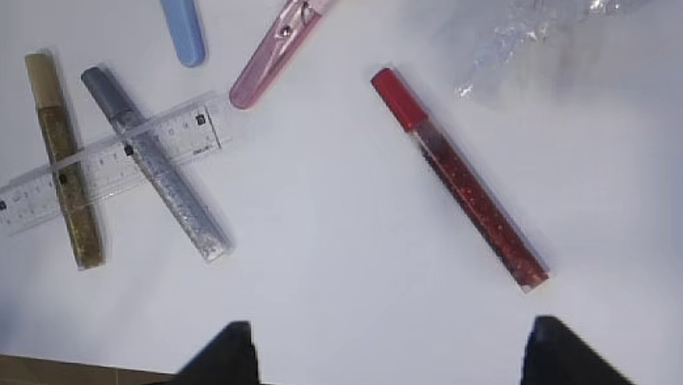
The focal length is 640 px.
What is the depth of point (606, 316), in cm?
31.2
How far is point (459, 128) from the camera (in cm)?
32.1
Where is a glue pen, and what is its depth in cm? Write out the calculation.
Position in the image: (457, 178)
Edges: (381, 71), (539, 285)
Span in the image = sqrt((539 - 381)**2 + (285 - 71)**2) = 266 px
True span ~ 13.0 cm
Depth = focal length * true span / span in the image = 640 * 13.0 / 266 = 31.3 cm
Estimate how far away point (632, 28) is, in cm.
29.2
